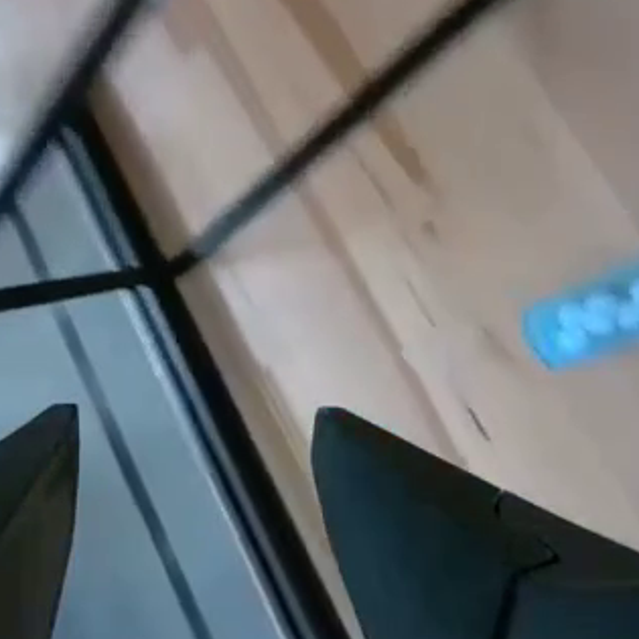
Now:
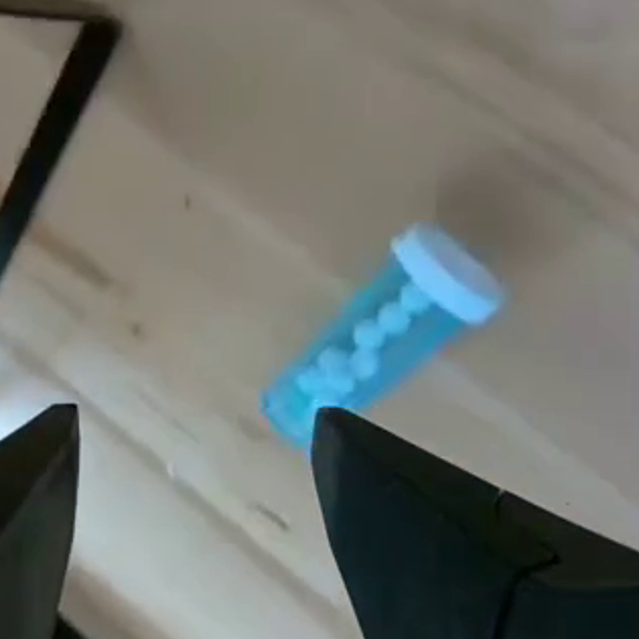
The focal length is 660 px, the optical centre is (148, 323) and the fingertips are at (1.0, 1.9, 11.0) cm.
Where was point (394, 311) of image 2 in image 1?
out of view
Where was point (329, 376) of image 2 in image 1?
[592, 315]
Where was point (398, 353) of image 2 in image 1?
out of view
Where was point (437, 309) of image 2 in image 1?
out of view
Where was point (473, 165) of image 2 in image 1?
out of view
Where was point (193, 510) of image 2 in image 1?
[408, 390]
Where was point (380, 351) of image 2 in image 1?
out of view
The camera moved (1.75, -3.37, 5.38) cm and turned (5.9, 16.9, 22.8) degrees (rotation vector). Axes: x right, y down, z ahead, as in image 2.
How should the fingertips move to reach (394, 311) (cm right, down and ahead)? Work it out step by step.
Same point in image 1: out of view, so can't triangulate
Depth ≈ 15.0 cm
Right of the camera = (x - centre x) × depth / focal length = (394 - 148) × 15.0 / 660 = 5.6 cm
Down from the camera = (y - centre y) × depth / focal length = (311 - 323) × 15.0 / 660 = -0.3 cm
Offset = (right, down, depth) - fingertips = (5.6, -0.3, 15.0) - (1.0, 1.9, 11.0) = (4.6, -2.2, 4.0) cm
Is that point where the fingertips would close? no
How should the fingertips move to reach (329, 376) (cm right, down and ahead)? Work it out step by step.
Same point in image 1: (592, 315)
Lens distortion: small
Without the rotation = (592, 315) rotated by (-5.9, -16.9, -22.8) degrees = (333, 265)
Shift in y = 265 - 376 = -111 px
Pixels from centre = 265 - 323 = -58 px
Depth = (focal length × move down - pixels from centre × move ahead) / shift = (660 × (-3.37) - (-58) × 5.38) / (-111) = (-2224.2 - (-312.04)) / (-111) = -1912.16 / (-111) = 17.2 cm
Right of the camera = (x - centre x) × depth / focal length = (329 - 148) × 17.2 / 660 = 4.7 cm
Down from the camera = (y - centre y) × depth / focal length = (376 - 323) × 17.2 / 660 = 1.4 cm
Offset = (right, down, depth) - fingertips = (4.7, 1.4, 17.2) - (1.0, 1.9, 11.0) = (3.7, -0.5, 6.2) cm
Is that point where the fingertips would close? no
